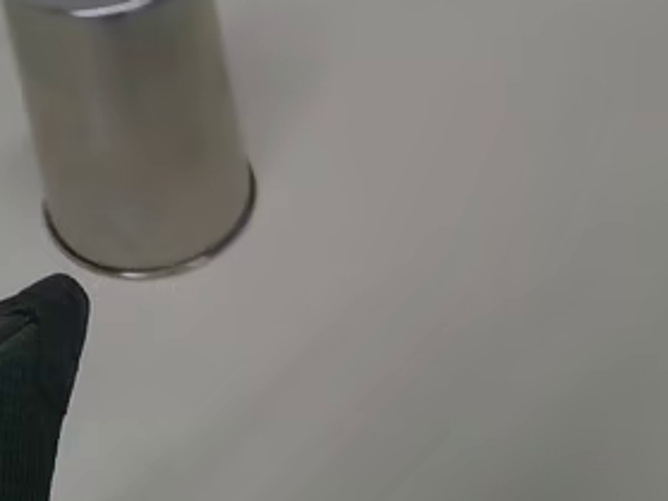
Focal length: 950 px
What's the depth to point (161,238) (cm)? Its depth is about 23.8 centimeters.
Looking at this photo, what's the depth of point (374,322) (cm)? That's 23.1 centimeters.
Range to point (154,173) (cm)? Maybe 22.4 centimeters.
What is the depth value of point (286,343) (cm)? Around 22.9 centimeters.
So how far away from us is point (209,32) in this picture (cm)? 21.5 centimeters, roughly.
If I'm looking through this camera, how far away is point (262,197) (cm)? That's 25.9 centimeters.
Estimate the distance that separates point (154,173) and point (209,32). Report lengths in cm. Roughly 3.6 centimeters in a straight line.
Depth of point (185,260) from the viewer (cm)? That's 24.6 centimeters.
